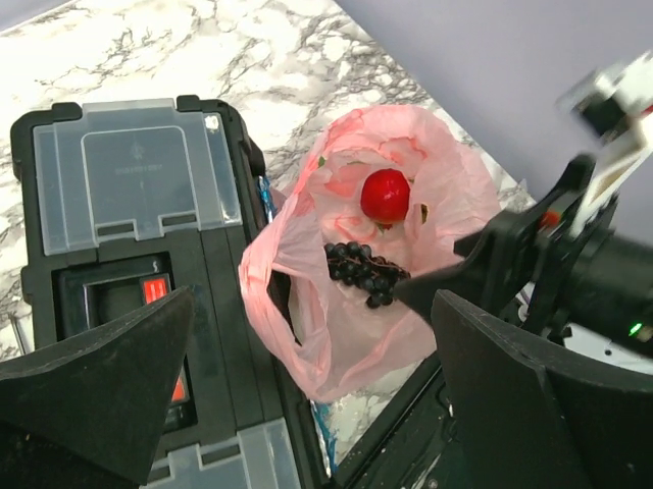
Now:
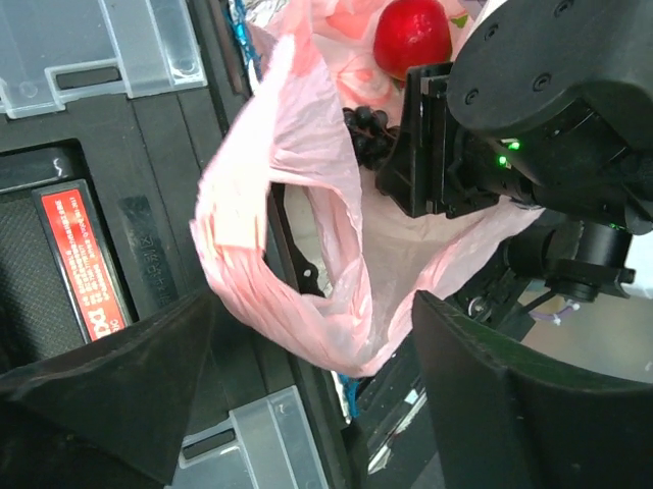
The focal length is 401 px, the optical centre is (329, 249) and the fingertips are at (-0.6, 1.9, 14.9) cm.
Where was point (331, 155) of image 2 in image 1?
[311, 262]
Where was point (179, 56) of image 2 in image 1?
[228, 209]
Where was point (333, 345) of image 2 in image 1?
[302, 373]
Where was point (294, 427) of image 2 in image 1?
[280, 448]
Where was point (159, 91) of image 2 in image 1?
[215, 227]
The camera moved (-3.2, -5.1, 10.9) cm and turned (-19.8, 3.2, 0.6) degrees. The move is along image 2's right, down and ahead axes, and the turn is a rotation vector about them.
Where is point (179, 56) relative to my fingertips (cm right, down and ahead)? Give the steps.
Same point in image 1: (228, 209)
Lens distortion: small
Without the rotation = (228, 209) rotated by (19.8, -3.2, -0.6) degrees = (191, 57)
Parallax in x = 191 - 179 = 12 px
Pixels from centre = 191 - 329 = -138 px
Depth = (focal length * move right - pixels from centre * move ahead) / parallax = (401 * (-3.2) - (-138) * 10.9) / 12 = (-1283.2 - (-1504.2)) / 12 = 221 / 12 = 18.4 cm
Right of the camera = (x - centre x) * depth / focal length = (179 - 329) * 18.4 / 401 = -6.9 cm
Down from the camera = (y - centre y) * depth / focal length = (56 - 249) * 18.4 / 401 = -8.9 cm
From the fingertips = (right, down, depth) - fingertips = (-6.9, -8.9, 18.4) - (-0.6, 1.9, 14.9) = (-6.3, -10.8, 3.5) cm
If I closed now, would that point be between the fingertips? no
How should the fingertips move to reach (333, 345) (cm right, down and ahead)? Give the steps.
Same point in image 1: (302, 373)
Lens distortion: small
Without the rotation = (302, 373) rotated by (19.8, -3.2, -0.6) degrees = (281, 231)
Parallax in y = 231 - 345 = -114 px
Pixels from centre = 231 - 249 = -18 px
Depth = (focal length * move down - pixels from centre * move ahead) / parallax = (401 * (-5.1) - (-18) * 10.9) / (-114) = (-2045.1 - (-196.2)) / (-114) = -1848.9 / (-114) = 16.2 cm
Right of the camera = (x - centre x) * depth / focal length = (333 - 329) * 16.2 / 401 = 0.2 cm
Down from the camera = (y - centre y) * depth / focal length = (345 - 249) * 16.2 / 401 = 3.9 cm
From the fingertips = (right, down, depth) - fingertips = (0.2, 3.9, 16.2) - (-0.6, 1.9, 14.9) = (0.8, 2.0, 1.3) cm
If I closed now, would that point be between the fingertips? no
